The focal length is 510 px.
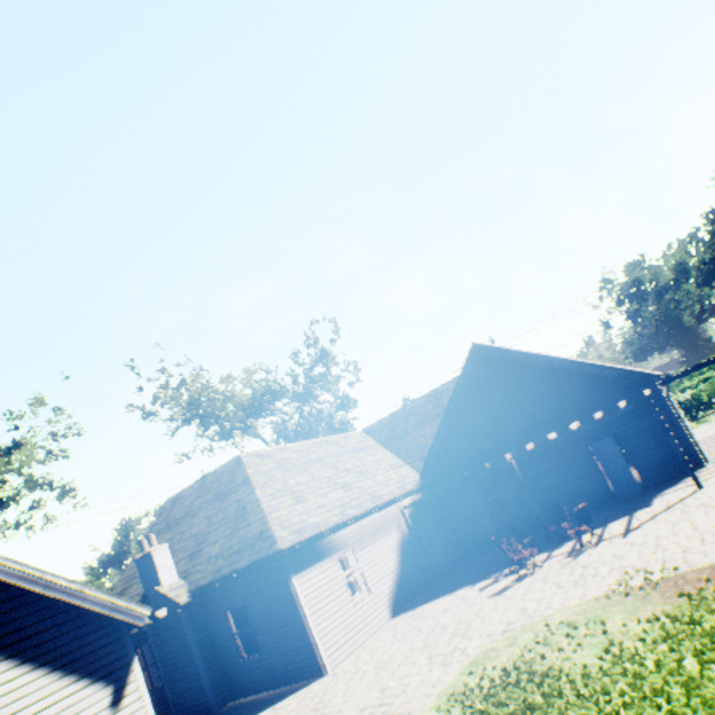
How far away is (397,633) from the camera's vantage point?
14.1 m

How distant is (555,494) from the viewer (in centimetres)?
1989

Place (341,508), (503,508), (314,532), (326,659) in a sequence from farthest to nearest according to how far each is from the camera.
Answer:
1. (503,508)
2. (341,508)
3. (314,532)
4. (326,659)

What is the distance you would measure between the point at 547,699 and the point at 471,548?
15250mm

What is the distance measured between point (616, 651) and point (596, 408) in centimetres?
1301

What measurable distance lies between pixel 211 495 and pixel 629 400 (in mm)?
16596

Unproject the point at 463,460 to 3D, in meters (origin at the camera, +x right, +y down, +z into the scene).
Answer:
(4.60, 4.56, 21.92)

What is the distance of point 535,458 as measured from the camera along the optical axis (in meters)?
20.3

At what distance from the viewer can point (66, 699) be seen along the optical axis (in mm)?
8827

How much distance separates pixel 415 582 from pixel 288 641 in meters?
5.87

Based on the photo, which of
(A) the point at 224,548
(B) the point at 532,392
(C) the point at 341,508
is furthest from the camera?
(B) the point at 532,392

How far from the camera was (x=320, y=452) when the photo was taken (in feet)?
80.1

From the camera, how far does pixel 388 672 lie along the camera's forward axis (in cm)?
1126

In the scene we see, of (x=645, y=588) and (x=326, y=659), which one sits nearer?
(x=645, y=588)

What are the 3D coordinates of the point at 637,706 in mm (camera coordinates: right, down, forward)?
(3333, 4182, 5860)

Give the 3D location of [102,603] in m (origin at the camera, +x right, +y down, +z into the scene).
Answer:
(-4.83, 4.71, 9.60)

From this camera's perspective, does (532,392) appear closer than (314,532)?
No

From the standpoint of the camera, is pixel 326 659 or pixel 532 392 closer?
pixel 326 659

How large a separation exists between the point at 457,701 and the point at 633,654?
2.96m

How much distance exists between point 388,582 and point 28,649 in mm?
11064

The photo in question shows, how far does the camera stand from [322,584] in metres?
14.8

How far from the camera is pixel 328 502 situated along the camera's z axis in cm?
1806

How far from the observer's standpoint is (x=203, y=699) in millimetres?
14985
